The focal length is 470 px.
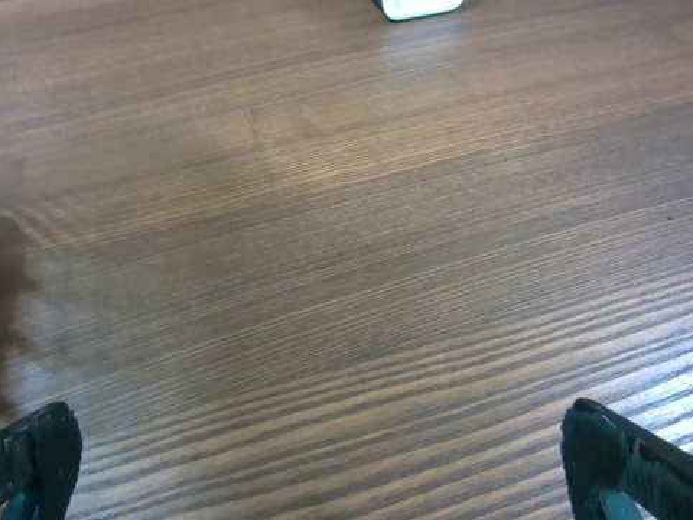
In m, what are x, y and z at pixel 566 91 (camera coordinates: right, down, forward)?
(0.172, -0.132, 0.374)

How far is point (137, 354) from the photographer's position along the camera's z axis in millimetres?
231

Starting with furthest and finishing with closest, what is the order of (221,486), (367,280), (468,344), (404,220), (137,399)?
1. (404,220)
2. (367,280)
3. (468,344)
4. (137,399)
5. (221,486)

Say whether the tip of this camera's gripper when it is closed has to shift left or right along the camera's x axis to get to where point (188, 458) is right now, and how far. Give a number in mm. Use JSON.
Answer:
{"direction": "left", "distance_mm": 64}

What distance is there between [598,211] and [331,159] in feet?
0.57

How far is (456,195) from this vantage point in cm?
30.2

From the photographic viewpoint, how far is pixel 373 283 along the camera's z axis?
0.26 m

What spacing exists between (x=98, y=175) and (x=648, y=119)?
0.40m

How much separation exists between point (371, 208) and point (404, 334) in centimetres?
8.9

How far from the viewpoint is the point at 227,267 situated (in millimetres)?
265

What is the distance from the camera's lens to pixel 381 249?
274mm

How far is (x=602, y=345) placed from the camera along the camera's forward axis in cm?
23.9

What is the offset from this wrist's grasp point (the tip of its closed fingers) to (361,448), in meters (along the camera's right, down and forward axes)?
(0.012, 0.049, 0.111)

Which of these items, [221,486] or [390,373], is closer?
[221,486]

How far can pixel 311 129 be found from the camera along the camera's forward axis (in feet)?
1.12

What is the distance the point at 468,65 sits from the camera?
1.302 ft

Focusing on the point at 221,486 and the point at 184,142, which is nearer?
the point at 221,486

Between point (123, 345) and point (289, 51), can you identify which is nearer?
point (123, 345)

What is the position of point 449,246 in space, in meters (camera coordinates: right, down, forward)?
(0.060, -0.008, 0.277)

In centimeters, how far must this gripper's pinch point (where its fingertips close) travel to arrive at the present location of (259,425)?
12.8

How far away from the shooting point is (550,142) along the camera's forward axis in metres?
0.34

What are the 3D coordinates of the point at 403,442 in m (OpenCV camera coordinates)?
(0.025, 0.081, 0.208)

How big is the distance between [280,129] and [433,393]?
0.22 metres

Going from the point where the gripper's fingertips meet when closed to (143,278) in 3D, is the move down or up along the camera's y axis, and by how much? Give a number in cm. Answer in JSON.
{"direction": "up", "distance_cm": 2.4}

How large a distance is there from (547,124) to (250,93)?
0.23 m

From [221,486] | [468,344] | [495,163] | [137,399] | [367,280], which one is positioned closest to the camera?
[221,486]

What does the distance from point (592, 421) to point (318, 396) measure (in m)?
0.15
